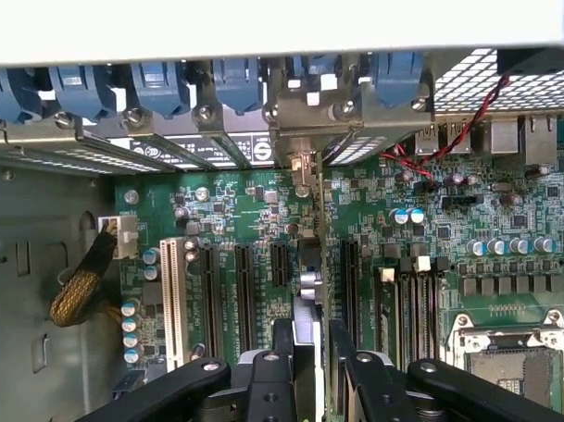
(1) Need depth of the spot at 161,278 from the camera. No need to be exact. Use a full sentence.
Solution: The spot at 161,278 lies at roughly 21 centimetres from the camera.
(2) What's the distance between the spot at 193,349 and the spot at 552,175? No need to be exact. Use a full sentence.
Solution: The spot at 193,349 and the spot at 552,175 are 24 centimetres apart.
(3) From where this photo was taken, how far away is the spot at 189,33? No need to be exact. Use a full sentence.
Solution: Relative to the camera, the spot at 189,33 sits at a depth of 6 centimetres.
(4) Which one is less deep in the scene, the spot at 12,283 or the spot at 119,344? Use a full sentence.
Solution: Of the spot at 12,283 and the spot at 119,344, the camera is closer to the spot at 12,283.
